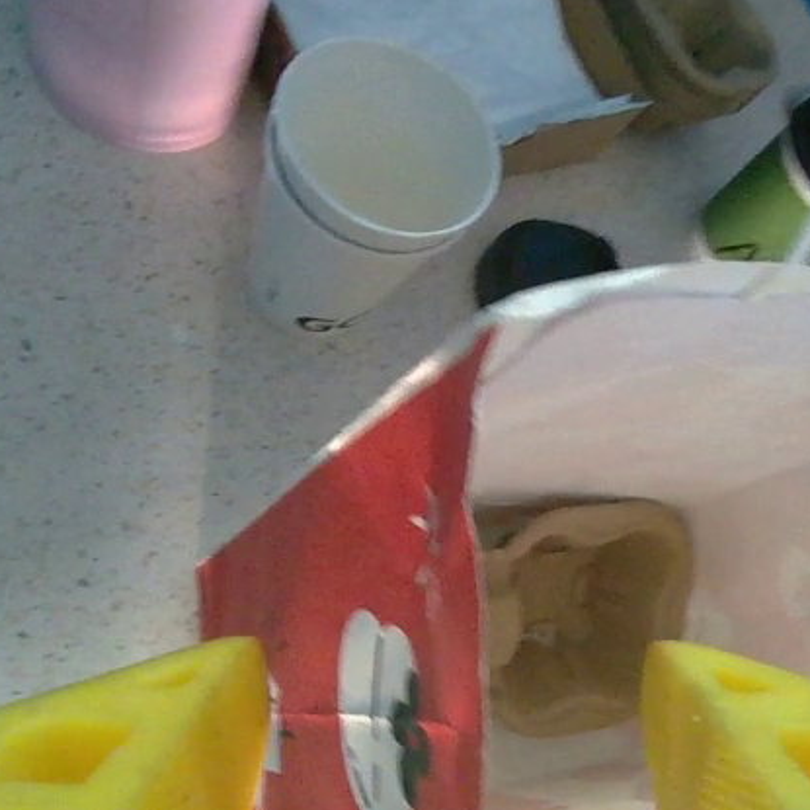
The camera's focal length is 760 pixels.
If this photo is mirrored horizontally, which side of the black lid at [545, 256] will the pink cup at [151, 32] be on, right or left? right
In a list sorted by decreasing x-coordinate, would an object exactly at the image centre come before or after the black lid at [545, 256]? after
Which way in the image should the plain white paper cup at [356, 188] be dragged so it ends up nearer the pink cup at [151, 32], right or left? left
